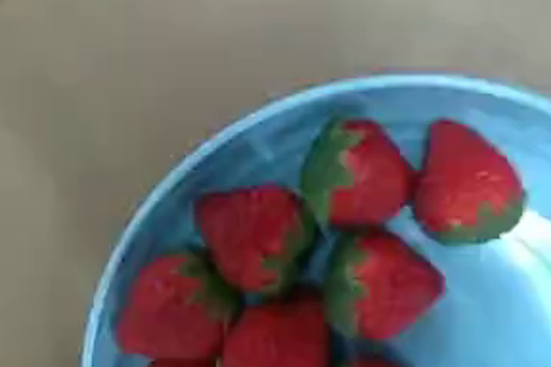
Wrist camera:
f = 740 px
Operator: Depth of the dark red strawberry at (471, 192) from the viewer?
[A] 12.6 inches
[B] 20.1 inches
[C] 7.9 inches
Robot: C
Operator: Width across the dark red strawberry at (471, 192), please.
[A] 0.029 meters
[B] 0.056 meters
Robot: A
